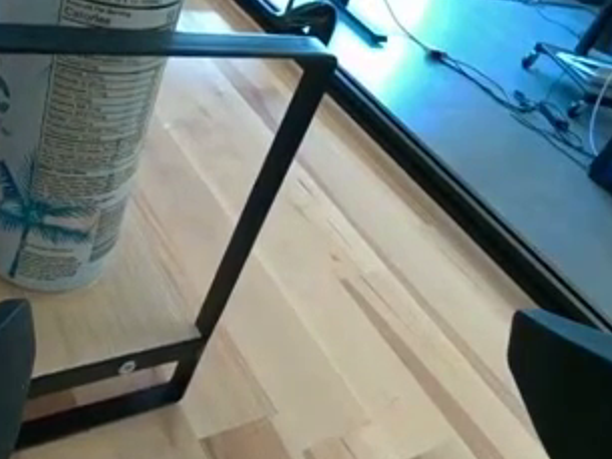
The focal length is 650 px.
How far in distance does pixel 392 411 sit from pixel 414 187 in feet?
0.750

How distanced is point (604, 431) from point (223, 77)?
50.6 centimetres

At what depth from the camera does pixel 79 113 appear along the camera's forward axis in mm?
201

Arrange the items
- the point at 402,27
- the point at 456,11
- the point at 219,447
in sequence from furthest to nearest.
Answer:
the point at 456,11 → the point at 402,27 → the point at 219,447

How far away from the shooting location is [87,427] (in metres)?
0.273

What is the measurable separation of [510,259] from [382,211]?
9.7 centimetres

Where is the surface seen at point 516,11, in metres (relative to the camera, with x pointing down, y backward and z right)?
(-1.444, -4.440, 1.368)

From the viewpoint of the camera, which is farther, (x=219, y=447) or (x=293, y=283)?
(x=293, y=283)

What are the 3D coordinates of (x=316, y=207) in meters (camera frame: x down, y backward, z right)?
(-0.016, -0.462, 0.005)

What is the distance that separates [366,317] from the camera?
39.8 centimetres

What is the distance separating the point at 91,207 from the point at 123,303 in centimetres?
6.4

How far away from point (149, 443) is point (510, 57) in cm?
377.0

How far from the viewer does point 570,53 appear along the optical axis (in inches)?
148.61

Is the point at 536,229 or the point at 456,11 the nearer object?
the point at 536,229

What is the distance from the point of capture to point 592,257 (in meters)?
2.428

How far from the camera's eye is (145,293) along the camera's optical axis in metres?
0.289

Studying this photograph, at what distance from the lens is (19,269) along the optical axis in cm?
24.5

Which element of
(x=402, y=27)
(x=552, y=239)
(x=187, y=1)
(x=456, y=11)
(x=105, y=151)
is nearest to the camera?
(x=105, y=151)

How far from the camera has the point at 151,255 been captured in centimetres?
31.5

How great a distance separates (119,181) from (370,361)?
19.5 centimetres

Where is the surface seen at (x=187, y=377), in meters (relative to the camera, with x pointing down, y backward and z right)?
(0.069, -0.299, -0.056)

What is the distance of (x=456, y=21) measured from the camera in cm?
388.5

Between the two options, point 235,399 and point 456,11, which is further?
point 456,11
